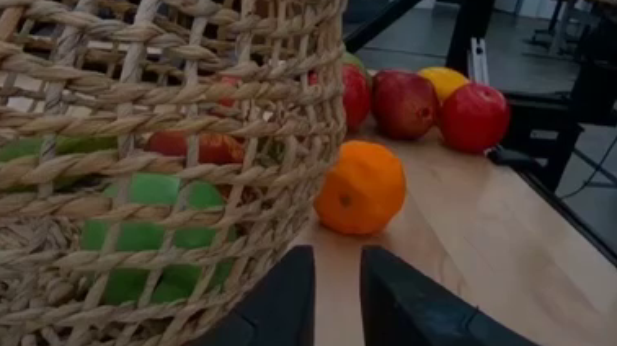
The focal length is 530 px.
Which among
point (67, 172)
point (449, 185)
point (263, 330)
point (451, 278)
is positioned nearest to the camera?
point (263, 330)

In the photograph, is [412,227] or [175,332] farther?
[412,227]

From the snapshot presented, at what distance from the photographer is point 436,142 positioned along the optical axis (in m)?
0.646

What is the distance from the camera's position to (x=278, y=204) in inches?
5.83

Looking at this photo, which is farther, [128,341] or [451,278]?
[451,278]

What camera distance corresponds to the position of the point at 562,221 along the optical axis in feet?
1.655

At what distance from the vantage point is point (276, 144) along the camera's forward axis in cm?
14.9

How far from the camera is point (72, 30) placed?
0.366 feet

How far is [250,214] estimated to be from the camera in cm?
14.2

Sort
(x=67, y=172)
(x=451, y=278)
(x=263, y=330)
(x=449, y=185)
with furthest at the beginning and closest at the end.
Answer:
(x=449, y=185) > (x=451, y=278) > (x=67, y=172) > (x=263, y=330)

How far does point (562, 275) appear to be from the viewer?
41.7cm

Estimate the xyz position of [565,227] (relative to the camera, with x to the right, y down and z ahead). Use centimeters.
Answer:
(23.8, 5.1, 49.1)

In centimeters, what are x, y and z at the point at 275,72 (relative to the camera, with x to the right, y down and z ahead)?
(-0.9, -2.6, 14.0)

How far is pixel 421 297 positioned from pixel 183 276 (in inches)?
2.85

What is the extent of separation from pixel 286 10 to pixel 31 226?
0.084 meters

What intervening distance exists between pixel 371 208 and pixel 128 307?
0.296 metres

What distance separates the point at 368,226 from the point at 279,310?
1.137 ft

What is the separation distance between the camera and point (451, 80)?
0.688 metres

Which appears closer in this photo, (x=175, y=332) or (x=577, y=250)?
(x=175, y=332)

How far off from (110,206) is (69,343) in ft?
0.115

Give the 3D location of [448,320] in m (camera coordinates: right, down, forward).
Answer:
(0.019, 0.020, 0.073)

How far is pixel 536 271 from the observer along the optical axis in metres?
0.418

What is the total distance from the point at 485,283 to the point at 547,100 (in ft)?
1.575
